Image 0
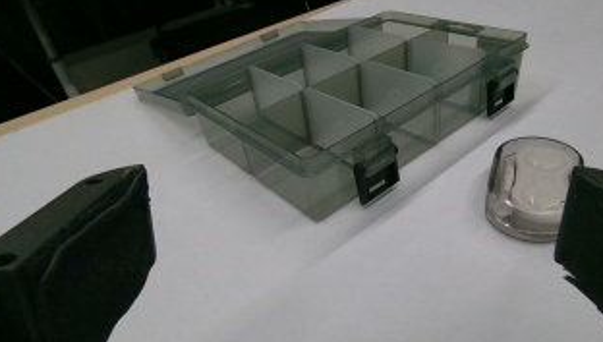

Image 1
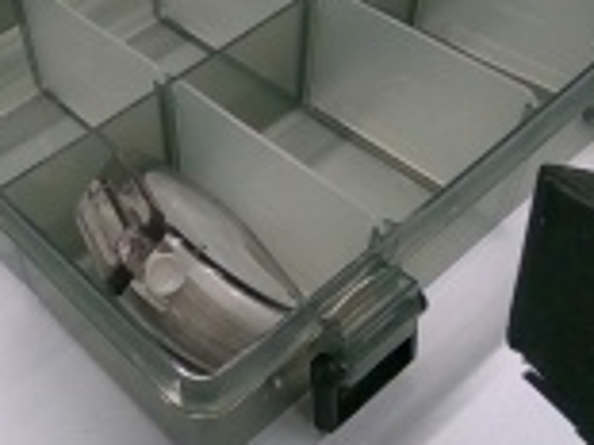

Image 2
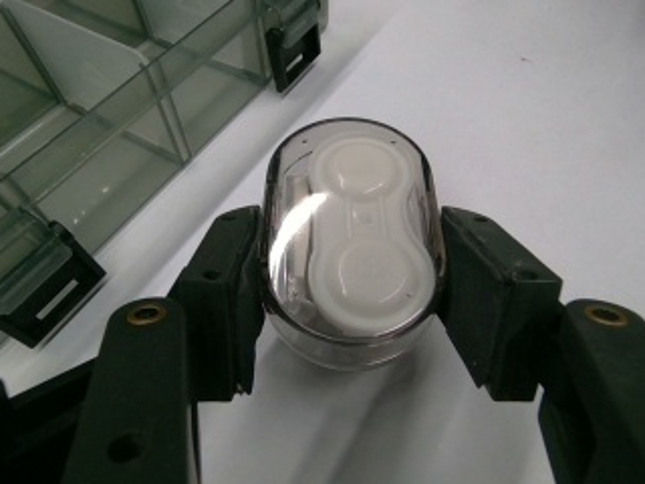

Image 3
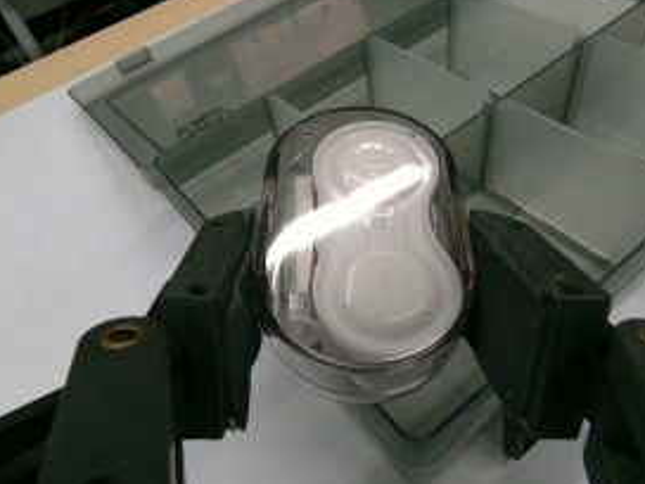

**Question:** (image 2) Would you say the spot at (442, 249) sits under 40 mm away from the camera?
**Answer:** No

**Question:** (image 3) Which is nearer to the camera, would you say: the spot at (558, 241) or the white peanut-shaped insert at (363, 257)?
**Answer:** In the depth comparison of the spot at (558, 241) and the white peanut-shaped insert at (363, 257), the closer one is the white peanut-shaped insert at (363, 257).

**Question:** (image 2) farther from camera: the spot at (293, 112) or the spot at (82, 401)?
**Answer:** Between the spot at (293, 112) and the spot at (82, 401), the more distant from the lens is the spot at (293, 112).

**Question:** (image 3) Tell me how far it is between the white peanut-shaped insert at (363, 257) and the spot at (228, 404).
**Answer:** Measured in 3D, the distance from the white peanut-shaped insert at (363, 257) to the spot at (228, 404) is 32 mm.

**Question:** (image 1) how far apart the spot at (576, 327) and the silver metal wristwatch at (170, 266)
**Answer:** Taking depth into account, the spot at (576, 327) and the silver metal wristwatch at (170, 266) are 75 mm apart.

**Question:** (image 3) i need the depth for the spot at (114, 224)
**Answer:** From the look of it, the spot at (114, 224) is 221 mm from the camera.

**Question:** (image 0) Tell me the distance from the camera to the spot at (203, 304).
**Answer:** The z-distance from the camera to the spot at (203, 304) is 185 mm.

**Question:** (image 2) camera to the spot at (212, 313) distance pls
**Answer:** The camera is separated from the spot at (212, 313) by 72 mm.

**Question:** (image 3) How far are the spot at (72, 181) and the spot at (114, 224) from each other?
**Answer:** Going straight from the spot at (72, 181) to the spot at (114, 224) covers 44 mm.

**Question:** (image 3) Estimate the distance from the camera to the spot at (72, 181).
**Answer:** From the lens, the spot at (72, 181) is about 246 mm away.

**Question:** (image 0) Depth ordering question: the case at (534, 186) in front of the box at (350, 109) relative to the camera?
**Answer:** Yes

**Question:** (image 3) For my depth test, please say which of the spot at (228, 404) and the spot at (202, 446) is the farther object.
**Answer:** Ranking the spot at (228, 404) and the spot at (202, 446) by depth, the farther comes out as the spot at (202, 446).

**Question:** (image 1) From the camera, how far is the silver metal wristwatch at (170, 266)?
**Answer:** The silver metal wristwatch at (170, 266) is at a depth of 152 mm.

